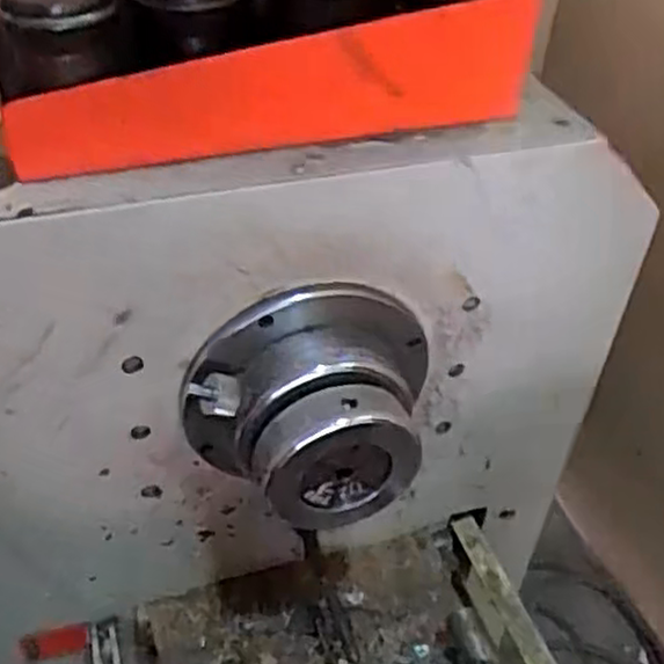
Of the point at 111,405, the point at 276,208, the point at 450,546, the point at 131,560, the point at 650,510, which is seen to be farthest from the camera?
the point at 650,510

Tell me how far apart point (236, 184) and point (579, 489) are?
3.716 feet

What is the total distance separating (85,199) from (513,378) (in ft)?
1.25

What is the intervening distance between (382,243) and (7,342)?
0.823ft

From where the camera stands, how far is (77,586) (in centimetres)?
69.5

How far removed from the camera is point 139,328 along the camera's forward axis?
0.55 meters

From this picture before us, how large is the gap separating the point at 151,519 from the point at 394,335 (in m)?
0.26

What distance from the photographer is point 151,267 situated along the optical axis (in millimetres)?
528

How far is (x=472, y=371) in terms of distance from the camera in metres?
0.68

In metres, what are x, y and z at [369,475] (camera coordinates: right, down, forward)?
(0.026, 0.101, 0.581)

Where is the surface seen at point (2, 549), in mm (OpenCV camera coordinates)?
(-266, 176, 657)

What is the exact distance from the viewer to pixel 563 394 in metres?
0.71

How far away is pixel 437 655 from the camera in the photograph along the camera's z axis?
0.73 metres

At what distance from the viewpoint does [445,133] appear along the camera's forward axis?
559mm

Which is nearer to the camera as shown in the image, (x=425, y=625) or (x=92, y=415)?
(x=92, y=415)

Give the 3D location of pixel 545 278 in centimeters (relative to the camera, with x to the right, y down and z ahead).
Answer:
(15.7, -3.9, 62.4)

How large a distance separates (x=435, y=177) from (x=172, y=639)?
1.546 feet

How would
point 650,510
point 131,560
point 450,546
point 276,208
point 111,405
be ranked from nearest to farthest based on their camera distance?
point 276,208 < point 111,405 < point 131,560 < point 450,546 < point 650,510

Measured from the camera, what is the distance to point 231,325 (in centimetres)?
57.0

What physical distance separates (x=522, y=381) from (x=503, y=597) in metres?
0.23

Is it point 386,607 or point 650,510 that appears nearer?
point 386,607

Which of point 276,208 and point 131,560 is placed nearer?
point 276,208

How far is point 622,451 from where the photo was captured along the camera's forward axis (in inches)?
55.33
